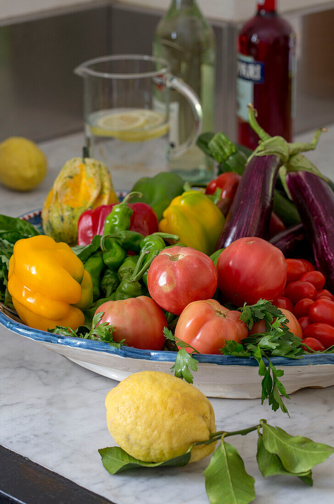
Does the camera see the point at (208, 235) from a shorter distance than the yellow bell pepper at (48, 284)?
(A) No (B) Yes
(A) No
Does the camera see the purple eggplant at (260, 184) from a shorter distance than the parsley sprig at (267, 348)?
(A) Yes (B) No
(B) No
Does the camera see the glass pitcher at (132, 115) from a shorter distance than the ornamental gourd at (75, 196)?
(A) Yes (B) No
(B) No
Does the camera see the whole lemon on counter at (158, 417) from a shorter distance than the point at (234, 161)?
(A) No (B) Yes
(B) Yes
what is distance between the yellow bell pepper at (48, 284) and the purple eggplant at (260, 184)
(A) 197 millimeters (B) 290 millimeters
(B) 290 millimeters
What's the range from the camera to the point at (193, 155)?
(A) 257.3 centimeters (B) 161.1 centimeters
(B) 161.1 centimeters
